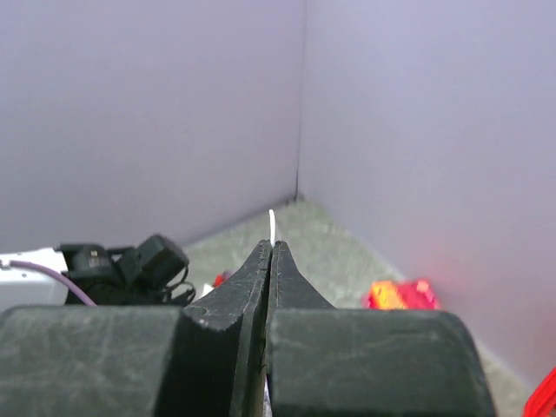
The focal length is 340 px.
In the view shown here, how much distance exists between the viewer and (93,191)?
684 millimetres

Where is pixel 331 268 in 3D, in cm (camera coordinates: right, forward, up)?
(11.7, 85.7, -15.4)

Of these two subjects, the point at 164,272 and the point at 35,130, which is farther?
the point at 35,130

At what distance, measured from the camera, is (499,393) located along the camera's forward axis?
0.641m

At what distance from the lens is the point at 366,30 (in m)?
0.643

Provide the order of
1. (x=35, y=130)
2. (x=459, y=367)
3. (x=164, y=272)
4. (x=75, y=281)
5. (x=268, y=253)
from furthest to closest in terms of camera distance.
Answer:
(x=35, y=130) → (x=164, y=272) → (x=75, y=281) → (x=268, y=253) → (x=459, y=367)

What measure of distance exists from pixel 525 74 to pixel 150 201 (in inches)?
28.71

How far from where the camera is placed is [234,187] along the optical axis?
0.912m

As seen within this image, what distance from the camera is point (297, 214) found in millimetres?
1004

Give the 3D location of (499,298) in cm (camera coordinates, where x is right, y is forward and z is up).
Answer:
(40.1, 63.3, -17.2)

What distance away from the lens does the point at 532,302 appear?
0.579 metres

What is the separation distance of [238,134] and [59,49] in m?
0.387

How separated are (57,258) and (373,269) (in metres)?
0.676

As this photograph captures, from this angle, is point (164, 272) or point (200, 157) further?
point (200, 157)

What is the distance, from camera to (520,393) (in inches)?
25.29

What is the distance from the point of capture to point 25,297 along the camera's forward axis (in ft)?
1.217

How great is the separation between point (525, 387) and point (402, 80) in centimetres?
62.9

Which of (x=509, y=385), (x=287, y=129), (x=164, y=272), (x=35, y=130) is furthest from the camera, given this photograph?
(x=287, y=129)

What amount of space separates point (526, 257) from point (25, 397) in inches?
26.68

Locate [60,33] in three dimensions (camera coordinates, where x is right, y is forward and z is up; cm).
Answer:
(-34.3, 51.6, 26.5)

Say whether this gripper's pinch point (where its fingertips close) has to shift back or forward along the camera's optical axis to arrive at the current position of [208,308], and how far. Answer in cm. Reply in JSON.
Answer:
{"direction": "back", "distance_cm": 7.3}

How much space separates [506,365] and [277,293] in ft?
2.600

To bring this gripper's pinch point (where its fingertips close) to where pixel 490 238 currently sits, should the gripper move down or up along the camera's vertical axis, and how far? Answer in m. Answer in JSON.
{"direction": "down", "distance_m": 0.038}

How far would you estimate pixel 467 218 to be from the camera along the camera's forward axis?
622 millimetres

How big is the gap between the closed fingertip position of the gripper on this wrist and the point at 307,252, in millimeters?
754

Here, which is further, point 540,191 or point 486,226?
point 486,226

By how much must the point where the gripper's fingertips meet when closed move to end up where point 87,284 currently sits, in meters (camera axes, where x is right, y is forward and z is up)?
(-0.230, 0.254, -0.074)
